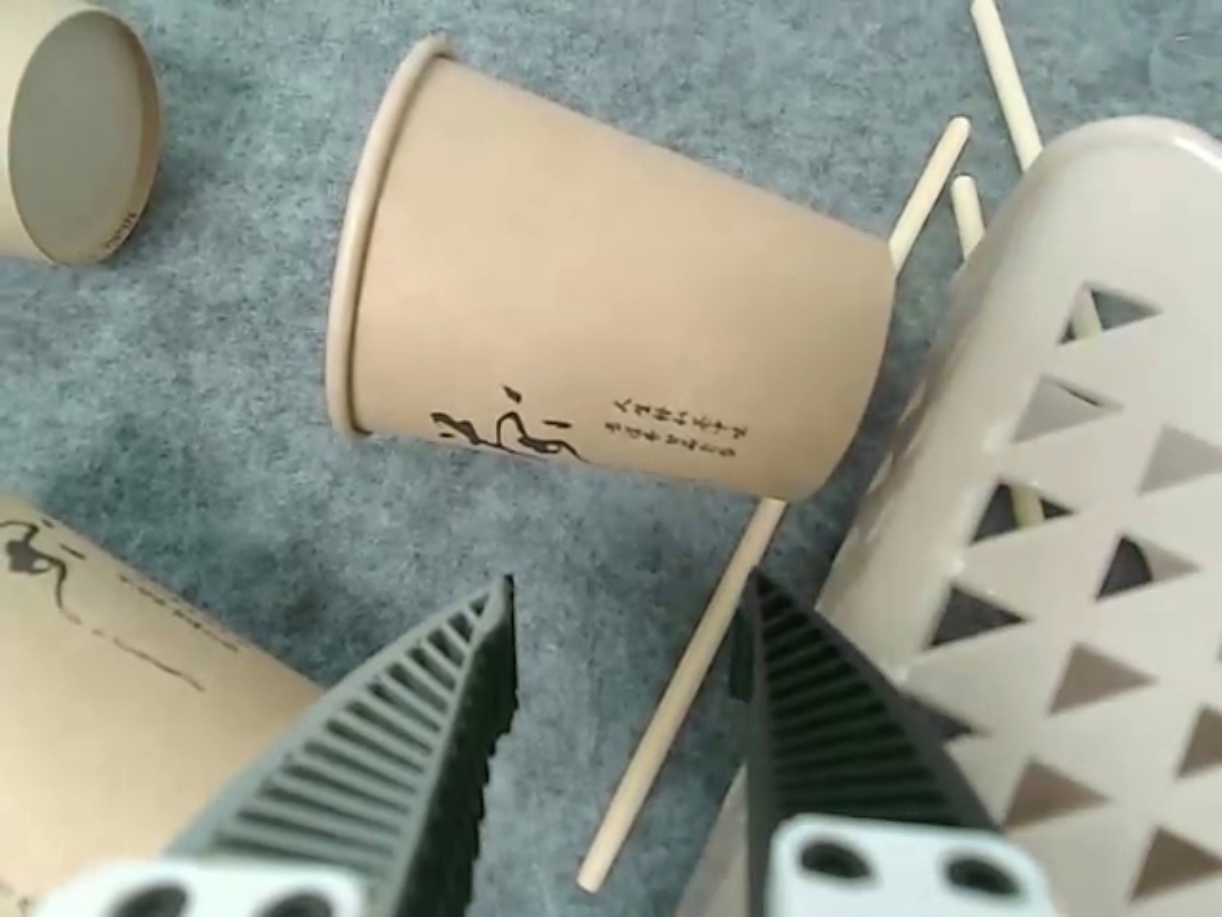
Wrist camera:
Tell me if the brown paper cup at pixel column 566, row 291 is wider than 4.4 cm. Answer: Yes
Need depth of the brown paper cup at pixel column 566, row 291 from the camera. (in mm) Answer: Roughly 135 mm
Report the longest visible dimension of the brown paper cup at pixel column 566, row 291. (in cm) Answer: Roughly 8.7 cm
